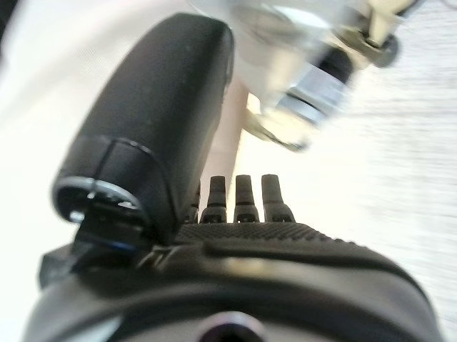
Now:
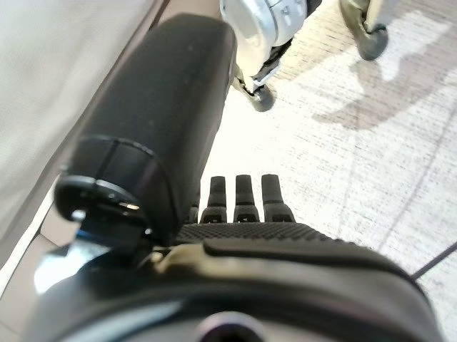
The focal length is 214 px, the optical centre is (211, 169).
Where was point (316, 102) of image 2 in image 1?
[339, 120]
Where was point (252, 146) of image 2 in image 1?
[291, 182]
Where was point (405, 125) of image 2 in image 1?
[443, 111]
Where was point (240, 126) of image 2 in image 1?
[271, 167]
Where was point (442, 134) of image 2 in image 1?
out of view
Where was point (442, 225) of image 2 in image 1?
out of view
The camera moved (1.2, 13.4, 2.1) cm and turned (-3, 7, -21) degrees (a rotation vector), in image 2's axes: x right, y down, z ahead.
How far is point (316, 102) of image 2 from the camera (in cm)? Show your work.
Match in image 1: (339, 120)
Lens distortion: small
Corrected for the turn = (339, 120) rotated by (3, -7, 21) degrees = (317, 154)
Parallax in y = 154 - 102 = 52 px
Pixels from centre = 154 - 169 = -15 px
Depth = (focal length · move down - pixels from centre · move ahead) / parallax = (214 · 13.4 - (-15) · 2.1) / 52 = (2867.6 - (-31.5)) / 52 = 2899.1 / 52 = 55.8 cm
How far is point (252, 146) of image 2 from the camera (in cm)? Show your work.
Match in image 1: (291, 182)
Lens distortion: small
Corrected for the turn = (291, 182) rotated by (3, -7, 21) degrees = (255, 193)
Parallax in y = 193 - 146 = 47 px
Pixels from centre = 193 - 169 = 24 px
Depth = (focal length · move down - pixels from centre · move ahead) / parallax = (214 · 13.4 - 24 · 2.1) / 47 = (2867.6 - 50.4) / 47 = 2817.2 / 47 = 59.9 cm
